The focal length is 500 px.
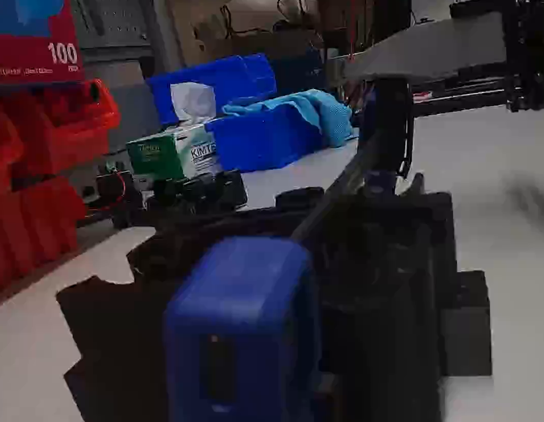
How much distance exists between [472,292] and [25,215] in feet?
1.32

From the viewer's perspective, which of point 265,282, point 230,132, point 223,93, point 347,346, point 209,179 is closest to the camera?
point 265,282

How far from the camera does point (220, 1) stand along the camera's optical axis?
119.0 cm

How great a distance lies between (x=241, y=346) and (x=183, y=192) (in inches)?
17.41

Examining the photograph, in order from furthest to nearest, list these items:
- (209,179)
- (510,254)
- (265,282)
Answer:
(209,179)
(510,254)
(265,282)

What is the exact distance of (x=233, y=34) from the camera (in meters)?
1.42

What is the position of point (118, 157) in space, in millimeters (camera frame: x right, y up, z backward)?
(-242, 91, -803)

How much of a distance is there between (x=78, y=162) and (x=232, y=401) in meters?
0.43

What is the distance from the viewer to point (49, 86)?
1.371 ft

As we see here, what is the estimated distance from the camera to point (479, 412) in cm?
14.7

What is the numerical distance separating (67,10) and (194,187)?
7.66 inches

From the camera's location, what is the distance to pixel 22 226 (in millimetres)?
438

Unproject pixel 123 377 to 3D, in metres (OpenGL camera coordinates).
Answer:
(-0.051, -0.056, -0.163)

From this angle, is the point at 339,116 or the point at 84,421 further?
the point at 339,116

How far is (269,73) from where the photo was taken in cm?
86.8

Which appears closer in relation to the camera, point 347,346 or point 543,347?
point 347,346

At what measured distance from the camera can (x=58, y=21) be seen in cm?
42.5

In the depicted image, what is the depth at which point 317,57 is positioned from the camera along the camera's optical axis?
109.6cm

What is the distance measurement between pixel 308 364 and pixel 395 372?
3.7 centimetres

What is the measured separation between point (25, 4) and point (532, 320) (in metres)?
0.41

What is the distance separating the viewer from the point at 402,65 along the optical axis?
281 mm

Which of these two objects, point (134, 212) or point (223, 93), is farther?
point (223, 93)

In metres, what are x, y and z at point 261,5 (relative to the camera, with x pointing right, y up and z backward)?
(-0.034, 0.710, -1.795)
